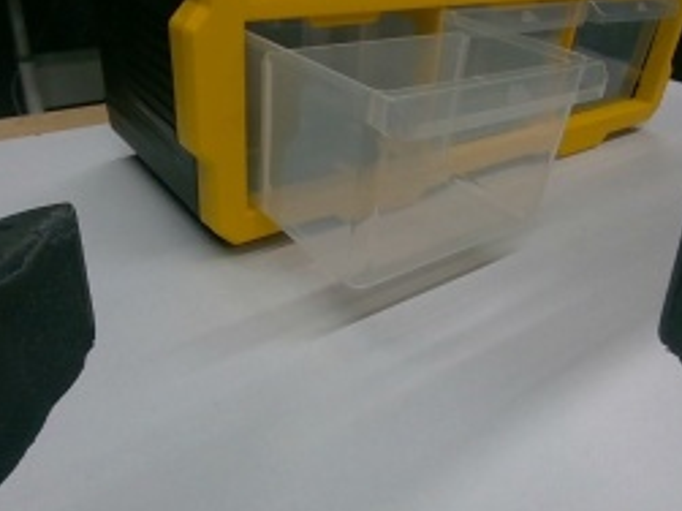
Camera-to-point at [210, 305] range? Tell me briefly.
26.3 cm, roughly.

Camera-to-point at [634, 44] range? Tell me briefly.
44.2 cm, roughly.

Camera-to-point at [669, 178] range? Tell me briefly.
41.4 cm, roughly.

